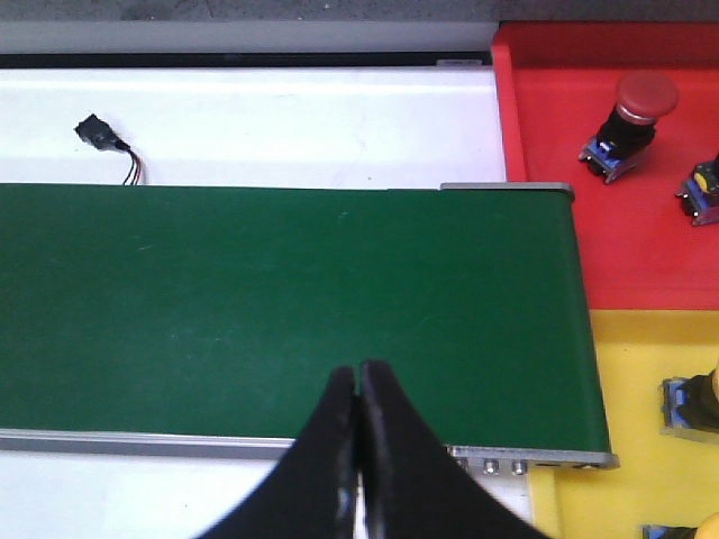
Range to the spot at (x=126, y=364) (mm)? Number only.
292
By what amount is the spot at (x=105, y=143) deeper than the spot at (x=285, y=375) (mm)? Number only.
154
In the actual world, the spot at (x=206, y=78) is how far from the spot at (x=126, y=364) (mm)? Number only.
280
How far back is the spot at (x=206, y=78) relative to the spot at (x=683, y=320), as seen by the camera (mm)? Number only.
153
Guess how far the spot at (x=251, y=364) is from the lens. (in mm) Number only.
287
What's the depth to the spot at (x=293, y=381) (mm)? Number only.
281
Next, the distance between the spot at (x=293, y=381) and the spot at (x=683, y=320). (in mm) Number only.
227
